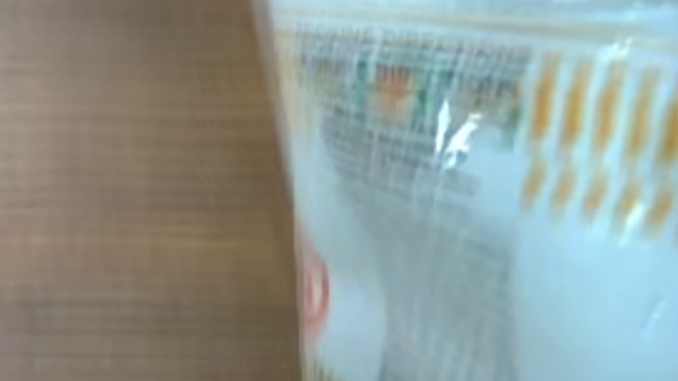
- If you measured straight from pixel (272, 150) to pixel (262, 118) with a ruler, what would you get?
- 0.6 cm
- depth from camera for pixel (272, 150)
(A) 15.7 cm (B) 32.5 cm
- A
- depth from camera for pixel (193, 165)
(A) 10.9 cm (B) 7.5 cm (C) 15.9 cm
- C
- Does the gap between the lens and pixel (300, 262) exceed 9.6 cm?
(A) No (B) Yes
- B
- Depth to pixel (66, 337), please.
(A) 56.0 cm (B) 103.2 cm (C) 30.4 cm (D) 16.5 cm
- D
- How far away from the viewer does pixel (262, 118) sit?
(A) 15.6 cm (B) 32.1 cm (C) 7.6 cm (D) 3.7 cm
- A
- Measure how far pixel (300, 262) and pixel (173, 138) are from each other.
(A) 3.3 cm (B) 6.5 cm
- A
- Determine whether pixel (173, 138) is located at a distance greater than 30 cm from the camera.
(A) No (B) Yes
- A
